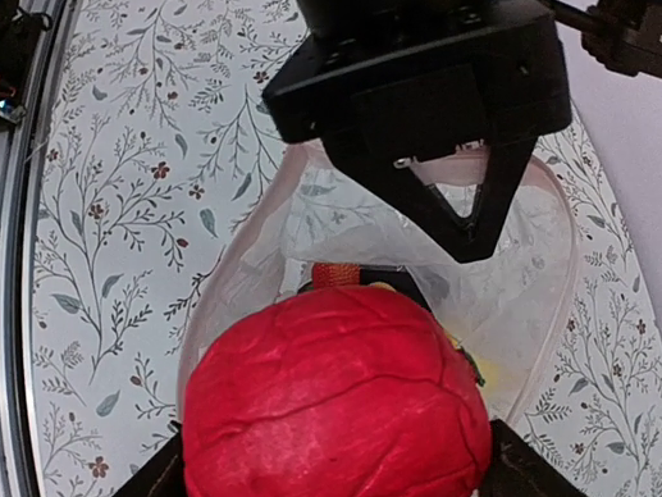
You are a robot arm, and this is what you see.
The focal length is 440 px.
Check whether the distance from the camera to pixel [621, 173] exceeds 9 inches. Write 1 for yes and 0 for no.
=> 1
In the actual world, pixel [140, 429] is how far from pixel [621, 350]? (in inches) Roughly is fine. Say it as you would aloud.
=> Twenty inches
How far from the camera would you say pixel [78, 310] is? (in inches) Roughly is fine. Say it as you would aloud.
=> Fourteen inches
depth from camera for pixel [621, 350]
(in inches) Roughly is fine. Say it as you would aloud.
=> Seventeen inches
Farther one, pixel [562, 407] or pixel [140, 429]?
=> Pixel [562, 407]
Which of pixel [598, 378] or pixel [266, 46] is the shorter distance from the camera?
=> Pixel [598, 378]
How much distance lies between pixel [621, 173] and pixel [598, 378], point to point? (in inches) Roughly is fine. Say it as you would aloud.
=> Eleven inches
